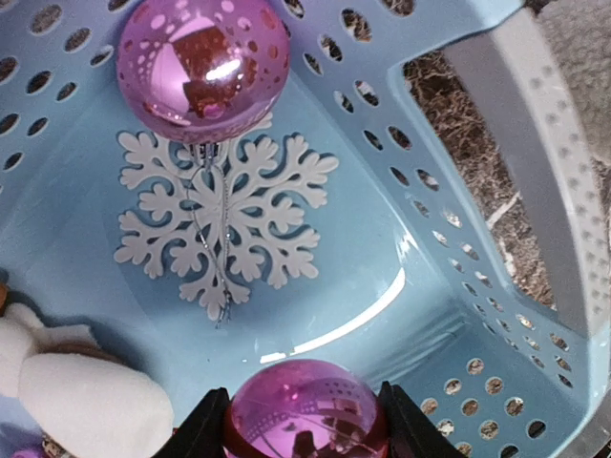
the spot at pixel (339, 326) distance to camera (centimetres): 13.5
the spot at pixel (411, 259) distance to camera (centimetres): 13.3
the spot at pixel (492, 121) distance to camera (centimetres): 4.7
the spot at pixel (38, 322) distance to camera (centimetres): 10.5
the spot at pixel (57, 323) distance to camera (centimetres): 11.1
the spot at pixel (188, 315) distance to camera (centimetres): 12.1
